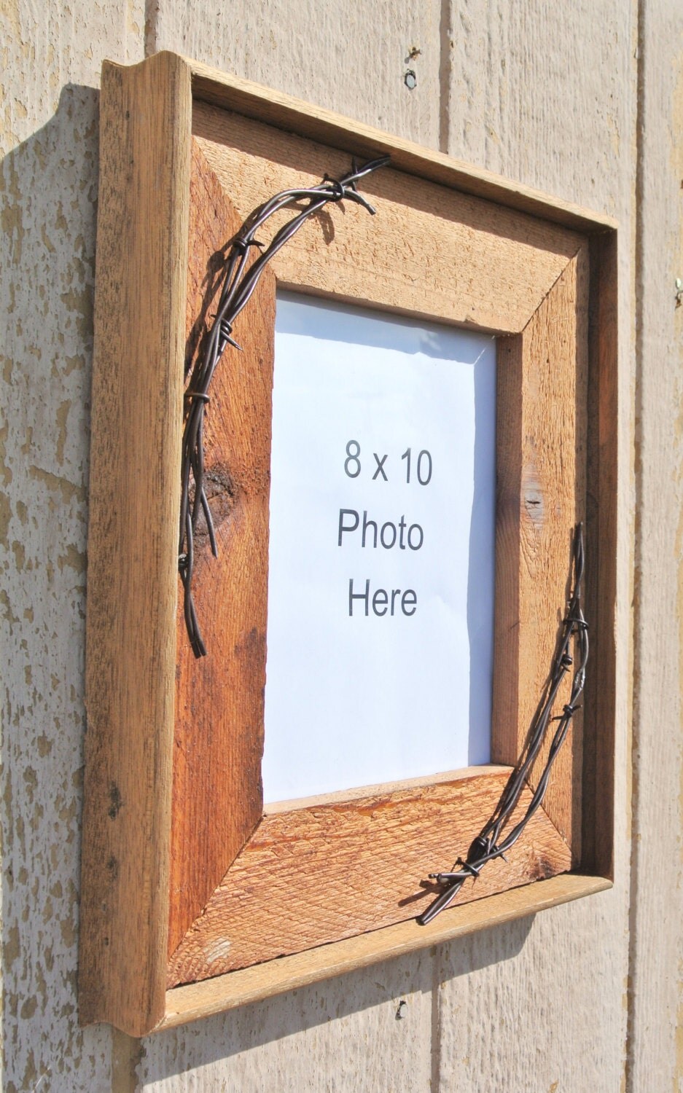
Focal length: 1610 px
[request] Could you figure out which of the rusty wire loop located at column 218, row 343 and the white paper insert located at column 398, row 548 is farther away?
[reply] I think the white paper insert.
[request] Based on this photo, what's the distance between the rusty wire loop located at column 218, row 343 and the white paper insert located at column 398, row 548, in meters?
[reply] 0.17 meters
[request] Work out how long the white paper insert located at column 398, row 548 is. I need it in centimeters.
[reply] That's around 25 centimeters.
